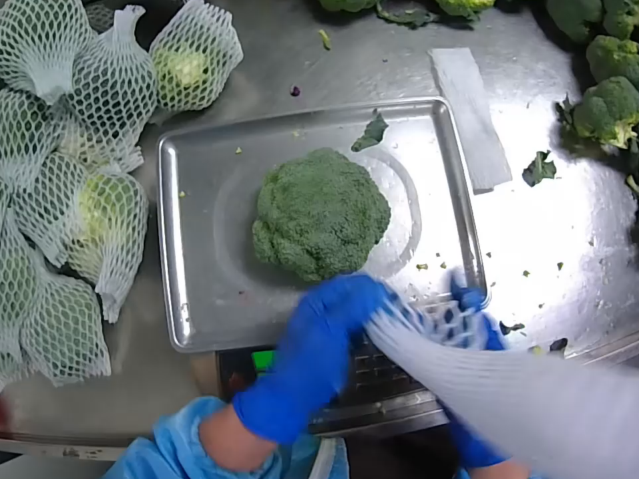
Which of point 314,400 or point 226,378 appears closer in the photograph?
point 314,400

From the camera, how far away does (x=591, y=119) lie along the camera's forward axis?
0.482 metres

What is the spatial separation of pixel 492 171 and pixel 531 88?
0.632 feet

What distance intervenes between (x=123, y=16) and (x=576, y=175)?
67.3 centimetres

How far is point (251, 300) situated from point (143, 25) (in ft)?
1.482

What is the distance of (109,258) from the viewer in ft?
1.376

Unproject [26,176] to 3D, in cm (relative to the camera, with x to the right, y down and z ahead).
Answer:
(-35.4, -7.6, 39.8)

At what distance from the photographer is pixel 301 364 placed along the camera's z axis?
0.914 feet

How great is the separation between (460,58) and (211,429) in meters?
0.590

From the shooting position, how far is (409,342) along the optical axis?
0.257 m

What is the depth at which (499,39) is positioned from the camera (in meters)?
0.578

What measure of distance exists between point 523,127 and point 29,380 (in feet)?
2.842

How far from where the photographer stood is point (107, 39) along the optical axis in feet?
1.366

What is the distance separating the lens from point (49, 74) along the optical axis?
36.3cm

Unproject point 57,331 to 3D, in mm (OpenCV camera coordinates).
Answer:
(-324, 114, 423)

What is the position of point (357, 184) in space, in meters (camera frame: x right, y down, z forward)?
(0.033, -0.047, 0.347)

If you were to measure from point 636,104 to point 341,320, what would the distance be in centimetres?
53.5

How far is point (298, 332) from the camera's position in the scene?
284 millimetres

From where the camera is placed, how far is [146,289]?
1.824ft
